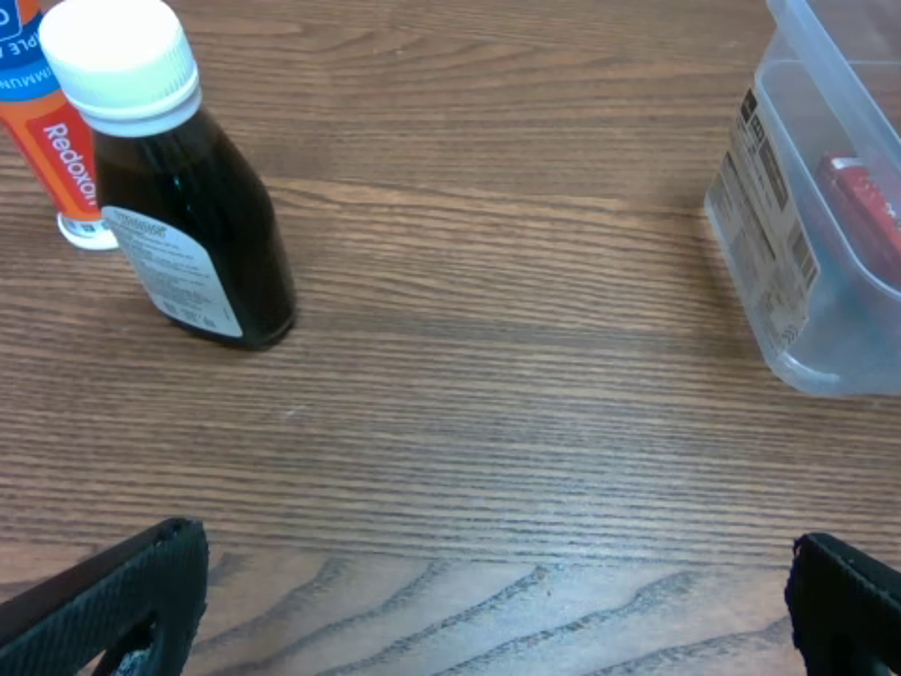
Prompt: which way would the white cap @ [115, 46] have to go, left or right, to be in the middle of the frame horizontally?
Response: right

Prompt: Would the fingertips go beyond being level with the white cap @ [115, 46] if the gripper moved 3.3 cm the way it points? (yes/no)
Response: no

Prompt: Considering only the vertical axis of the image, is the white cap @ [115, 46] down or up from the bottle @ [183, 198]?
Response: up

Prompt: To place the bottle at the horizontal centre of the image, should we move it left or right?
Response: right

